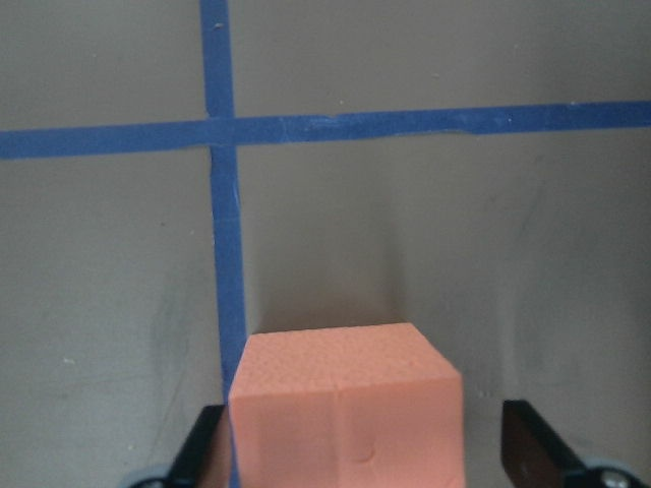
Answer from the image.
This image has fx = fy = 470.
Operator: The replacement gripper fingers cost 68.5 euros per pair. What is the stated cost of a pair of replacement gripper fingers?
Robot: The stated cost is 68.5 euros per pair.
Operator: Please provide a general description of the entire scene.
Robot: An orange block rests on a grey surface at the bottom of the view, between the two dark fingertips of a gripper. Two strips of blue tape cross on the surface, one running across the view and the other running from top to bottom. The surface bears faint marks and small specks.
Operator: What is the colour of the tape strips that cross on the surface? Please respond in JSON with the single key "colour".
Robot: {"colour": "blue"}
Operator: Estimate the distance that separates point [430, 202] and the orange block at [347, 407]. Spell it out.
Robot: Nine centimetres
Operator: Is the orange block at [347, 407] farther from the camera than point [430, 202], or is it the other way around?
Robot: Point [430, 202]
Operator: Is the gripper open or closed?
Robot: The gripper is open.
